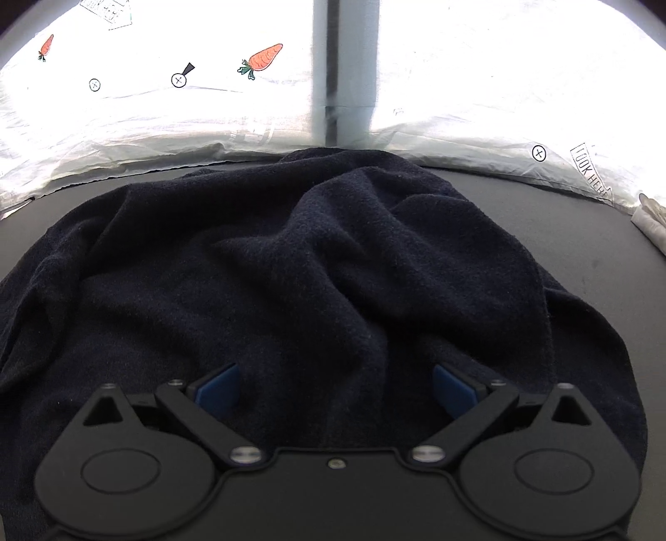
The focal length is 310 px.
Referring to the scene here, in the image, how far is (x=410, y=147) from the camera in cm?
40.0

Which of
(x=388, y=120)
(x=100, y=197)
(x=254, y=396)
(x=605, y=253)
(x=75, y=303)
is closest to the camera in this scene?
(x=254, y=396)

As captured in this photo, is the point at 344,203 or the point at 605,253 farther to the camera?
the point at 605,253

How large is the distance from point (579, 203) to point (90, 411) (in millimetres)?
581

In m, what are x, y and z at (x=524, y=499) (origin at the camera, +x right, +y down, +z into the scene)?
(0.033, 0.037, 0.038)

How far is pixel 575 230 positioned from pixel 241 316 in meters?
0.403

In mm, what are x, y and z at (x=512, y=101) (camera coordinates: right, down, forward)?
(249, -272, 336)

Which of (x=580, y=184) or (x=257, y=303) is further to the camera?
(x=580, y=184)

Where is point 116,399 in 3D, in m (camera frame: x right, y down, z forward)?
(-0.064, 0.032, 0.068)

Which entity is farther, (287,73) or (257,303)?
(287,73)

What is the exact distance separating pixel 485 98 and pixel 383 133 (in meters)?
0.161

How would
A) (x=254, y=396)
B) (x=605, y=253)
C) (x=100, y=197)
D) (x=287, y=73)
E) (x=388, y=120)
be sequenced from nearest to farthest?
(x=254, y=396)
(x=100, y=197)
(x=605, y=253)
(x=287, y=73)
(x=388, y=120)

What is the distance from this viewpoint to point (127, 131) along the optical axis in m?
0.398

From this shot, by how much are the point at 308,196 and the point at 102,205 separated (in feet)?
0.659

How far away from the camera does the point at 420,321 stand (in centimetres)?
17.2

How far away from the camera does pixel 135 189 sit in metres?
0.224

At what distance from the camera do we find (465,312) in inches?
6.66

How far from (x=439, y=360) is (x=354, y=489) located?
0.123 metres

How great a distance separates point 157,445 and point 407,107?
440 mm

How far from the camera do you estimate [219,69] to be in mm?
332

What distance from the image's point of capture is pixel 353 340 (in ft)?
0.473

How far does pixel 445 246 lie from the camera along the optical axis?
21.5 centimetres

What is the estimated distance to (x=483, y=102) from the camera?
1.136 feet
